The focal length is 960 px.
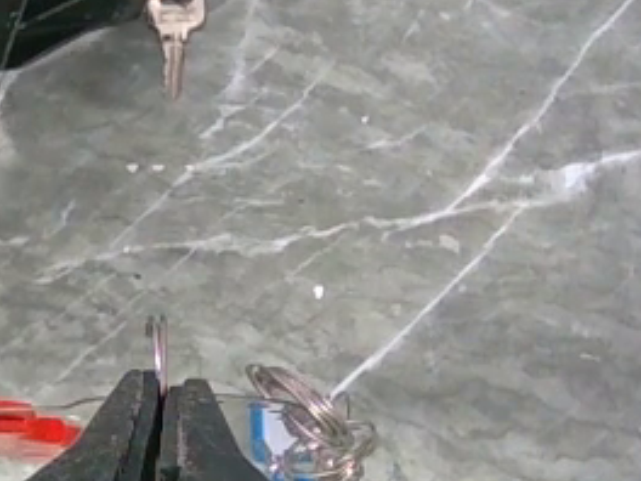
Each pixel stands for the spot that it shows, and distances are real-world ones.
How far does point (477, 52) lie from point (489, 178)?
5.6 centimetres

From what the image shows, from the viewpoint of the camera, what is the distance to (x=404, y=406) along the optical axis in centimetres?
36.2

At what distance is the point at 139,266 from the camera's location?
0.379 meters

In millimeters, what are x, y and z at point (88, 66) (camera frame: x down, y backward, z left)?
(-75, -407, 101)

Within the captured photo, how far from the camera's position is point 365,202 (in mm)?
387

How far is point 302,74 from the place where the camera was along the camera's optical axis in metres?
0.405

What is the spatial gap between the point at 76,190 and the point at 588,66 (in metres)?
0.215

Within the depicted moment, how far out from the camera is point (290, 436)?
1.176ft

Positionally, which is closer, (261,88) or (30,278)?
(30,278)

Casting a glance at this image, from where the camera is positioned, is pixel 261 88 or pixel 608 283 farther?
pixel 261 88

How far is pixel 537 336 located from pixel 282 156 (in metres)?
0.122

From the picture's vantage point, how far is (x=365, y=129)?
0.397 meters

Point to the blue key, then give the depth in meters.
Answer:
(265, 431), 0.359 meters

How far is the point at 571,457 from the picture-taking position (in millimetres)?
357

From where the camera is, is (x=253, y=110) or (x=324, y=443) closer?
(x=324, y=443)

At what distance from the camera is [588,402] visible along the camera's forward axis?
36.3 cm

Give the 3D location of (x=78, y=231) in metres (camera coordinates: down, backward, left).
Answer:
(-0.004, -0.384, 0.099)

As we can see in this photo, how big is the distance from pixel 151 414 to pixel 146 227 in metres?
0.268
